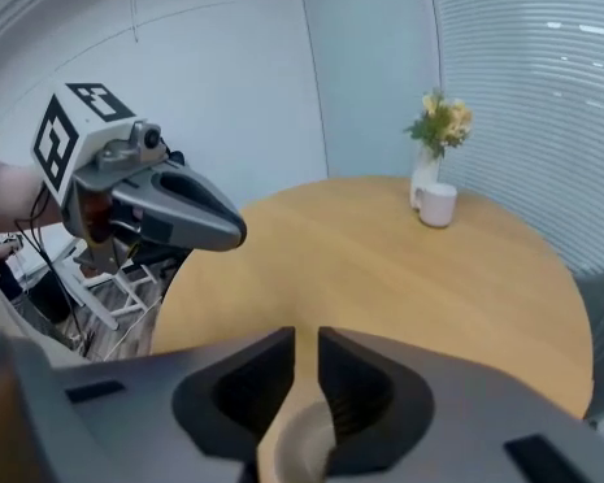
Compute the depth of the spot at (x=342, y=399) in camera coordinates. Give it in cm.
Somewhere near 8.6 centimetres.

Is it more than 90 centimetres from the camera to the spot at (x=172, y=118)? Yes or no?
yes

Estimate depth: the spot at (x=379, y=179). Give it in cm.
I'd estimate 77.3 centimetres.

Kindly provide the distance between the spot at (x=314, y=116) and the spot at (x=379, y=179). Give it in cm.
approx 111.3 centimetres

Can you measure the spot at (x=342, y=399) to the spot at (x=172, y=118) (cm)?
It's about 191.9 centimetres.

